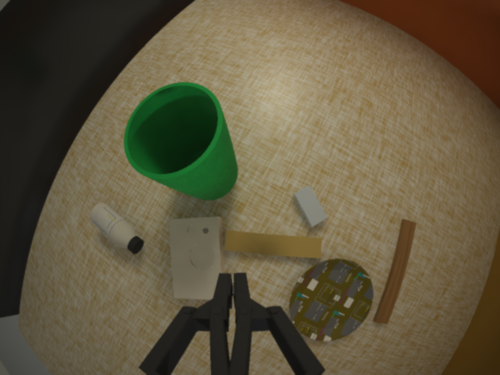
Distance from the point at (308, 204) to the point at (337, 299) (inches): 6.7
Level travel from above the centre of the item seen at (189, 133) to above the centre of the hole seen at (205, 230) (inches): 4.0
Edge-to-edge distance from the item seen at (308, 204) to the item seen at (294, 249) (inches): 0.6
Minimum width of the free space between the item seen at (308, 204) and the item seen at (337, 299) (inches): 2.3
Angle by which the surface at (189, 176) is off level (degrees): 90
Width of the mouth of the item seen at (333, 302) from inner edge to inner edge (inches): 5.7
